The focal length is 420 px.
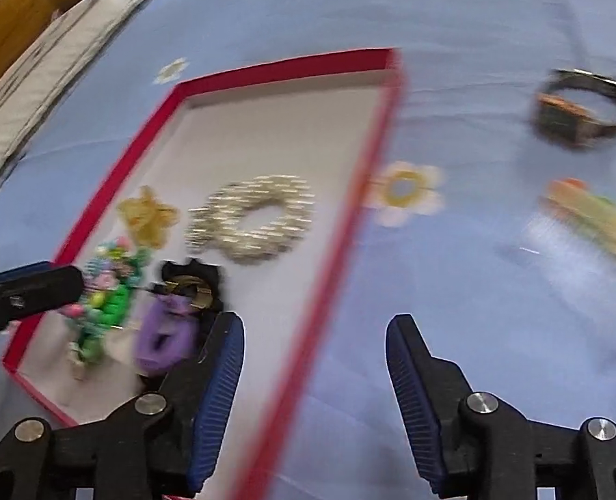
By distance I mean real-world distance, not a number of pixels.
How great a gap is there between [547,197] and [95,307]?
26.6 cm

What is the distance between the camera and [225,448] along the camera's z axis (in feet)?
0.581

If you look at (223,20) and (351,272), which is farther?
(223,20)

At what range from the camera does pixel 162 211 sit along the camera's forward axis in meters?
0.277

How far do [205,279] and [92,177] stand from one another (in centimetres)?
24.0

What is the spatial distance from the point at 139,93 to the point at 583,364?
481 millimetres

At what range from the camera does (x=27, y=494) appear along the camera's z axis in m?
0.052

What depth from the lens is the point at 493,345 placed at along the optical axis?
0.523ft

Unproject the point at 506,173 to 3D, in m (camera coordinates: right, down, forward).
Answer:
(0.104, -0.039, 0.202)

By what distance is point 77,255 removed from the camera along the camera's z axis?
28.6cm

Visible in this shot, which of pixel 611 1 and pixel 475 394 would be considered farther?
pixel 611 1

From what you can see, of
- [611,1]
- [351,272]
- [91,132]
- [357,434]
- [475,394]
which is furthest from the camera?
[91,132]

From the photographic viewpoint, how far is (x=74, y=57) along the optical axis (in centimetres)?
58.9

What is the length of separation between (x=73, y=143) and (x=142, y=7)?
1.300 feet

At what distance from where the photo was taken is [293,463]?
0.535ft

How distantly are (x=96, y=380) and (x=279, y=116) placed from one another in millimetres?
225

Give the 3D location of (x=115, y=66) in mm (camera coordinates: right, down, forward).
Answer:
(-287, -267, 535)

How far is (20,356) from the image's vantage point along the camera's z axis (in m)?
0.245

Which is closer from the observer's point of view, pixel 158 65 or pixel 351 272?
pixel 351 272

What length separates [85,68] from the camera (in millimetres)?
599

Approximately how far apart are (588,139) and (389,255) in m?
0.129

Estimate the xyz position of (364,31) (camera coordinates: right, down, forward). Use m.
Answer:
(0.049, -0.186, 0.324)

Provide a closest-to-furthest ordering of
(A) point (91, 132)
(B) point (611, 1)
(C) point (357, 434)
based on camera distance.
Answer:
(C) point (357, 434) < (B) point (611, 1) < (A) point (91, 132)
